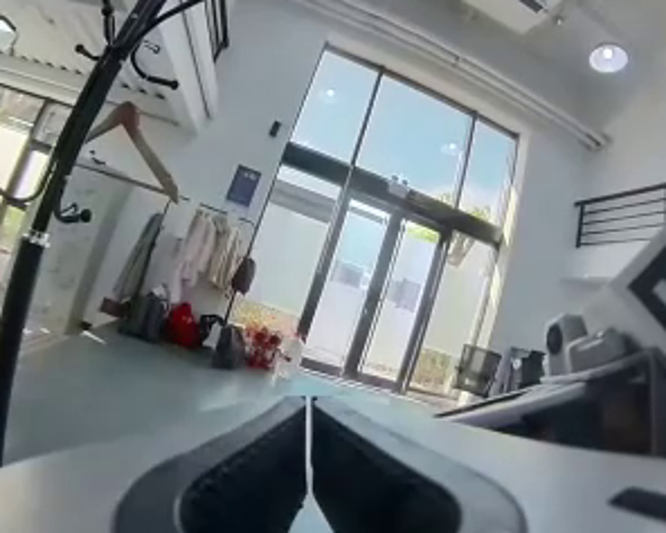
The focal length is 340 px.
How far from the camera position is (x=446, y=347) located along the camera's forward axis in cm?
476.3

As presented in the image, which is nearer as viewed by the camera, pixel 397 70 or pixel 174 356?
pixel 174 356

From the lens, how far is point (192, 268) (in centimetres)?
334.8

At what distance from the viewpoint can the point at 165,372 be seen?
2.521 m

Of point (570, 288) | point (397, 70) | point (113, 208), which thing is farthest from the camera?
point (570, 288)

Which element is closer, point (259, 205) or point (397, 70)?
point (259, 205)

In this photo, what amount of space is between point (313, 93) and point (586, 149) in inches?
195.75

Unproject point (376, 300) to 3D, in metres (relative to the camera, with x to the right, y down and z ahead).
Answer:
(0.573, 0.444, 4.443)

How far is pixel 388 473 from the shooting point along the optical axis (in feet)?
0.250

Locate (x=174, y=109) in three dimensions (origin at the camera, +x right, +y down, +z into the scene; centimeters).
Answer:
(-164.8, -163.1, 306.9)

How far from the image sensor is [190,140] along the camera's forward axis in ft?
11.739

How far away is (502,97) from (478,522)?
19.577 feet

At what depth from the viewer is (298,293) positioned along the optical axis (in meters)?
4.088

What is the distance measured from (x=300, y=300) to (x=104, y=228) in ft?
7.774

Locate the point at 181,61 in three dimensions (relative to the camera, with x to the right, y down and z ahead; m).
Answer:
(-1.246, -1.687, 2.332)

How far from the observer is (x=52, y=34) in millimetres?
2376

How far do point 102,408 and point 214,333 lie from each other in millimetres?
1816

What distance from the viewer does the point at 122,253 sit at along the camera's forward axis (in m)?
3.383

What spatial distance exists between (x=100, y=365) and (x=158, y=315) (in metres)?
1.040

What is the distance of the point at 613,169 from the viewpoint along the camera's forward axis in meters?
4.616

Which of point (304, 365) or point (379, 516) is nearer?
point (379, 516)

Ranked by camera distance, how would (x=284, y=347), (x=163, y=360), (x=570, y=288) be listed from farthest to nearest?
(x=570, y=288) > (x=284, y=347) > (x=163, y=360)

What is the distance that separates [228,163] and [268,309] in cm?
179.7
